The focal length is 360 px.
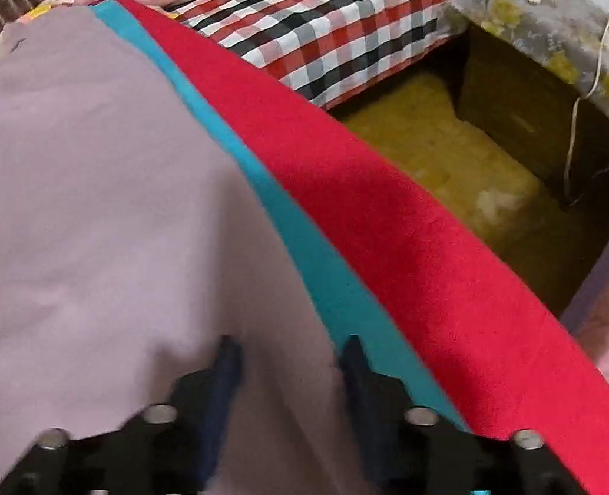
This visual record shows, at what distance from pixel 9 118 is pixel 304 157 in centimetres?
28.5

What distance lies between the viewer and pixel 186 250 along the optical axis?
142 mm

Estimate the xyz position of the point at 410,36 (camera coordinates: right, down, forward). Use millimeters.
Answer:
(232, -453, 666)

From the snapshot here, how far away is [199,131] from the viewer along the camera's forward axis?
176mm

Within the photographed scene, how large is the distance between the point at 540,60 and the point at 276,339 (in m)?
0.728

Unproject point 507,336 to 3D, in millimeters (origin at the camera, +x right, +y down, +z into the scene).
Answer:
(74, 32, 115)

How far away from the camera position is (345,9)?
1.803 feet

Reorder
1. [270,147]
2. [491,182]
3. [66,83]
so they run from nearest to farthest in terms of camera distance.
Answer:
[270,147]
[66,83]
[491,182]

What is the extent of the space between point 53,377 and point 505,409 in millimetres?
176

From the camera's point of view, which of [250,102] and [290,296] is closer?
[290,296]

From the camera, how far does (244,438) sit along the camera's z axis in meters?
0.106

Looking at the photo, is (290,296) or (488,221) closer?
(290,296)

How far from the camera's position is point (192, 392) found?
0.080 m

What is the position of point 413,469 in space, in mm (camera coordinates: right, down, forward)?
(23, 45, 63)

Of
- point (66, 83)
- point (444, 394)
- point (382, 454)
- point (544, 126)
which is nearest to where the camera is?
point (382, 454)

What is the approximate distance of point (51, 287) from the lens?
0.466ft

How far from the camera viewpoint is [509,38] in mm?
550

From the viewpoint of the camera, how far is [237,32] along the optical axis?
1.764ft

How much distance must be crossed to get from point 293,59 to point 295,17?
0.270ft

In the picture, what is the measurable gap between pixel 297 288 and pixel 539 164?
815mm

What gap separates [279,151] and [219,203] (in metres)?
0.037

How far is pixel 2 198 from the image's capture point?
0.180m

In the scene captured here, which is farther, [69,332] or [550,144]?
[550,144]
